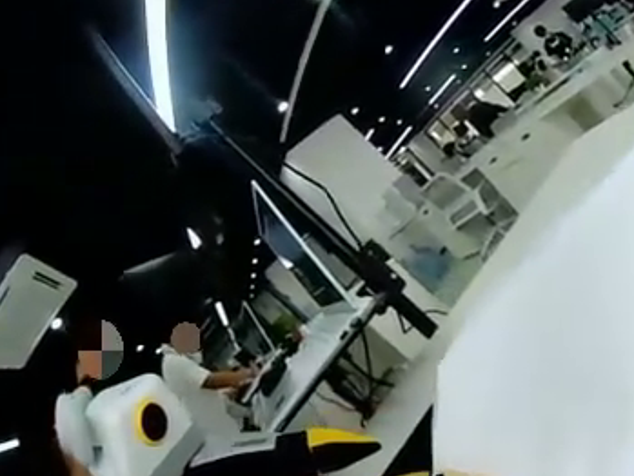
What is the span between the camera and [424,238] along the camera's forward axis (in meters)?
4.05

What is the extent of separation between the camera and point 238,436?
0.24 meters

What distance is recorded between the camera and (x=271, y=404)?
2.057 feet

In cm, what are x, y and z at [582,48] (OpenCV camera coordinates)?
(336.1, -292.2, 400.2)

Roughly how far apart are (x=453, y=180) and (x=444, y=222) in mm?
503

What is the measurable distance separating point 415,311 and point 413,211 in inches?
129.20

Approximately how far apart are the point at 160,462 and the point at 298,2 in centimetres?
365.9

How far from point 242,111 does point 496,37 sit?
12.705ft

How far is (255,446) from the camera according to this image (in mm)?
230

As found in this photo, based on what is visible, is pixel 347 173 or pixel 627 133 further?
pixel 347 173

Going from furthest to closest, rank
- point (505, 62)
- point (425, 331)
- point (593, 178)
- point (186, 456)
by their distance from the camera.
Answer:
point (505, 62) → point (425, 331) → point (593, 178) → point (186, 456)

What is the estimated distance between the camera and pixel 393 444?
41.3 cm

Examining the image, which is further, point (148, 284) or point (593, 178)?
point (148, 284)

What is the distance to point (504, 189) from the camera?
2679 mm

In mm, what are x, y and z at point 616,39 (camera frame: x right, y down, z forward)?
(3703, -3059, 3601)

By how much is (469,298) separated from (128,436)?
56.9 cm

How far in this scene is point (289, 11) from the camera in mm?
3107

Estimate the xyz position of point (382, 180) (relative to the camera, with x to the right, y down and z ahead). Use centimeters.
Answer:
(79.0, -72.3, 475.0)

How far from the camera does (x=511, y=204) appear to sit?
8.934 feet

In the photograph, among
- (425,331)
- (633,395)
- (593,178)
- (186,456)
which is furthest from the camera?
(425,331)

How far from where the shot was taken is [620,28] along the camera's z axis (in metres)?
3.43

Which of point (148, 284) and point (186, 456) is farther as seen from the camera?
point (148, 284)

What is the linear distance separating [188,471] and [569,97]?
8.876ft
